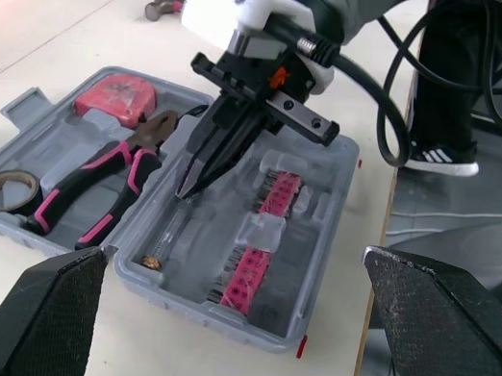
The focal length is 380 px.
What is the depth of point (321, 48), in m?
0.16
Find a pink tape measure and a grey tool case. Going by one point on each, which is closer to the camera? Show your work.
Pink tape measure: pixel (117, 93), depth ≈ 32.9 cm
Grey tool case: pixel (316, 279), depth ≈ 23.0 cm
Comparison: 23.0 < 32.9
Answer: grey tool case
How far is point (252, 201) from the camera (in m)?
0.28
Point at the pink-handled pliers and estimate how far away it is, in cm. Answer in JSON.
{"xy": [101, 172], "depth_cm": 28.2}
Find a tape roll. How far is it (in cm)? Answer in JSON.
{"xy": [2, 188], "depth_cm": 26.9}
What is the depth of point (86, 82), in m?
0.34
